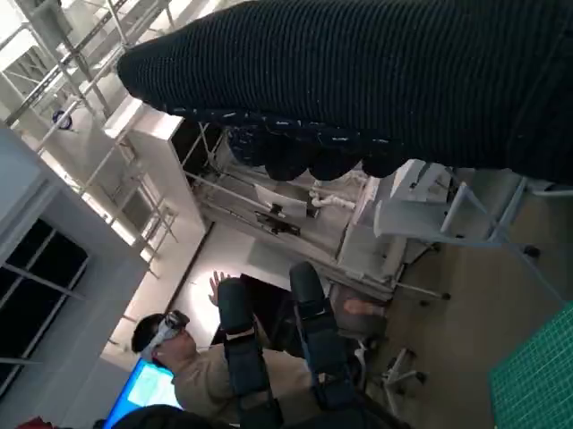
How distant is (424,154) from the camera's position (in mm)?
78

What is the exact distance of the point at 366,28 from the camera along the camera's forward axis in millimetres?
73

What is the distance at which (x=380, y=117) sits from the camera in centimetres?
7.6

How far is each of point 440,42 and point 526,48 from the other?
0.56 inches

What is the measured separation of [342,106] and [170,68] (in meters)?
0.044

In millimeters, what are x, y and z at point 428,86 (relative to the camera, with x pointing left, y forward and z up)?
(-28, 70, 25)

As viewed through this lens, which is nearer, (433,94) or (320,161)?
(433,94)

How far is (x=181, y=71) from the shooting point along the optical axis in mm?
88

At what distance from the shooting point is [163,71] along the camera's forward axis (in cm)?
9.0

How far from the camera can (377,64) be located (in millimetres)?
73

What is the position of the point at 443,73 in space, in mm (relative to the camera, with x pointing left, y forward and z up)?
(-30, 69, 27)

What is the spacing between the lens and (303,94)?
80mm

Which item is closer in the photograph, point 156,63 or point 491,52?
point 491,52

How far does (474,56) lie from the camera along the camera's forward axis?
0.215 ft

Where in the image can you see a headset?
(176,320)

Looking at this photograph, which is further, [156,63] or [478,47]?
[156,63]

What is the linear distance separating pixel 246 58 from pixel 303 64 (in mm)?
14

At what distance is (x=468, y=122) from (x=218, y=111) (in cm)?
5.7
